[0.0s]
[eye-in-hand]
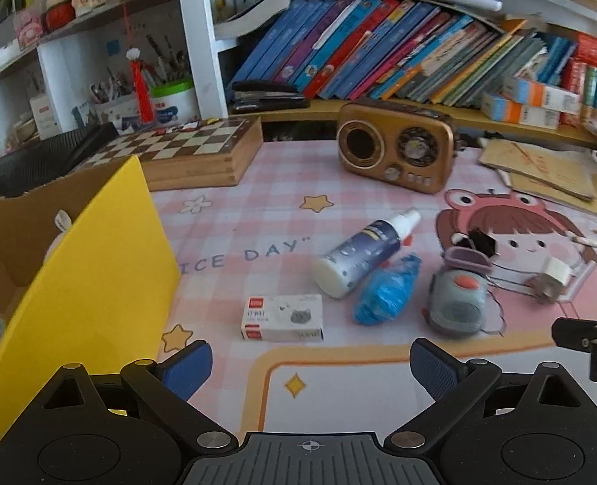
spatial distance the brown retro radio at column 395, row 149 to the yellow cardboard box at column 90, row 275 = 308 mm
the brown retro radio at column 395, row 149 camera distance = 338 mm
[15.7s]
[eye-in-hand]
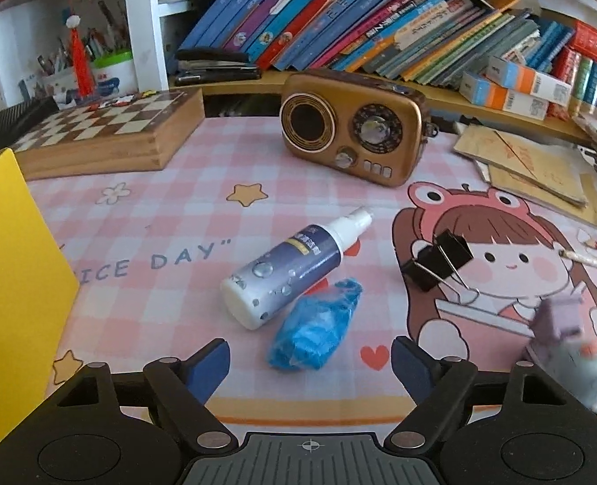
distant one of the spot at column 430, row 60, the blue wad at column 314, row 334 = the spot at column 430, row 60
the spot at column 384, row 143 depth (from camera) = 266 mm
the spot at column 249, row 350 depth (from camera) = 176 mm
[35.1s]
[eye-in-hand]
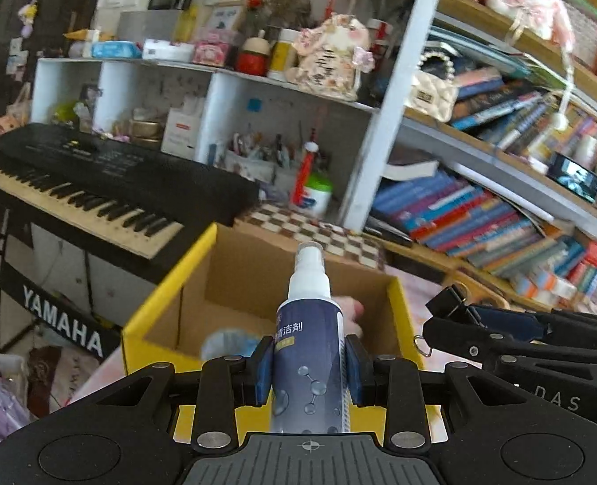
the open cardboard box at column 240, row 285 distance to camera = 416 mm
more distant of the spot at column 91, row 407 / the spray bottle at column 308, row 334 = the spray bottle at column 308, row 334
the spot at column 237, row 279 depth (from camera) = 413 mm
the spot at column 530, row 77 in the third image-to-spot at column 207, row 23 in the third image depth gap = 302 mm
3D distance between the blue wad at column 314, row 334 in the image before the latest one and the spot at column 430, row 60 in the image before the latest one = 461 mm
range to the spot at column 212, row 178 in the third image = 702 mm
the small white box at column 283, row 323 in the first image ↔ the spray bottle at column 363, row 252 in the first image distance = 77 mm
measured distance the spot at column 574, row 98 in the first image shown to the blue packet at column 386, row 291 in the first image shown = 553 mm
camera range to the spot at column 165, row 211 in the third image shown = 584 mm
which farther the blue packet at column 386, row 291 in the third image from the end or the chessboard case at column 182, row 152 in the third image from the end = the chessboard case
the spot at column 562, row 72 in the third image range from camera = 495 mm
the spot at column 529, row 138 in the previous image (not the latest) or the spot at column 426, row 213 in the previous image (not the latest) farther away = the spot at column 529, row 138 in the previous image (not the latest)
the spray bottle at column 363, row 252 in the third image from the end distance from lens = 238 mm
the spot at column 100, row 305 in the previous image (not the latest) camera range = 195 mm
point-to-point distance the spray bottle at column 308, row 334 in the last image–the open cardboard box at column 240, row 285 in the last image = 299 mm
